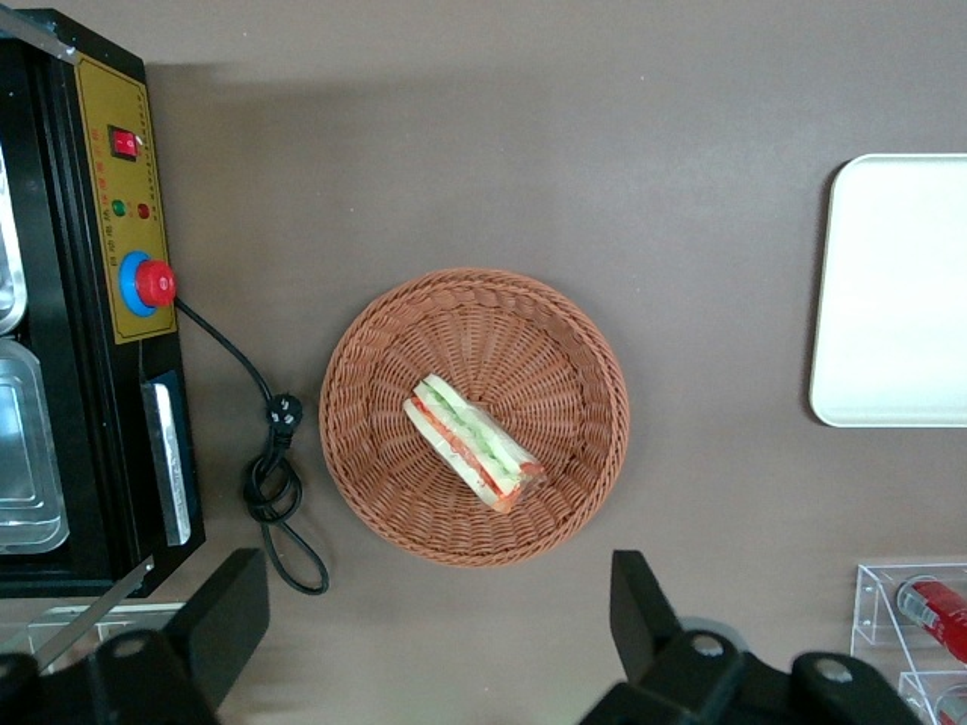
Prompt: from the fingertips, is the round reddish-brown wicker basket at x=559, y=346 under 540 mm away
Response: Yes

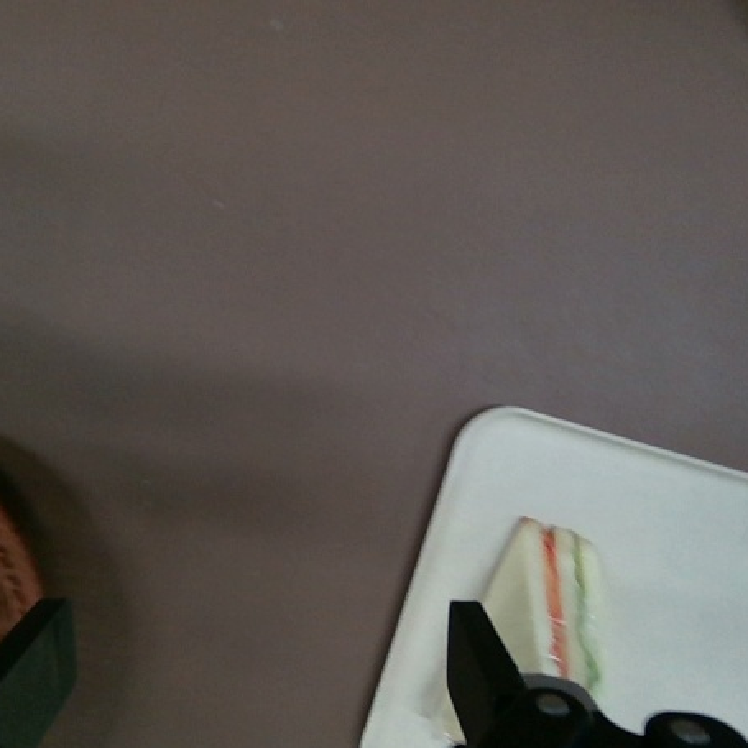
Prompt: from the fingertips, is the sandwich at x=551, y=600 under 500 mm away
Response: Yes

